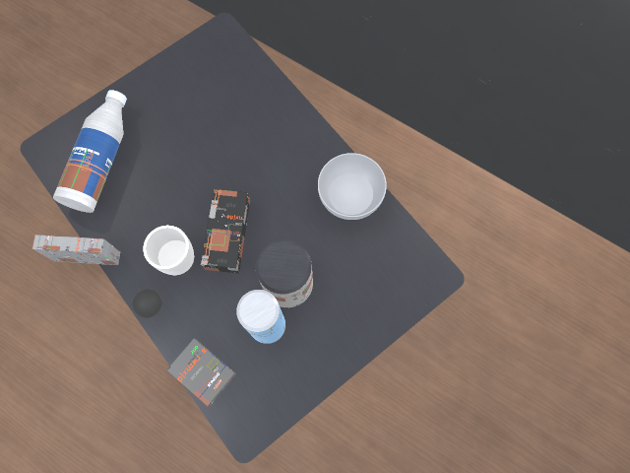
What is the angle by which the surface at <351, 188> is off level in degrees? 0
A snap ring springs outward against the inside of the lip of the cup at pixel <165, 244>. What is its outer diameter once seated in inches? 2.2
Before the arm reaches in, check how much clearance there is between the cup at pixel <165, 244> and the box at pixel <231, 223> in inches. 0.6
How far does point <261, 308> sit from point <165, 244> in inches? 9.3
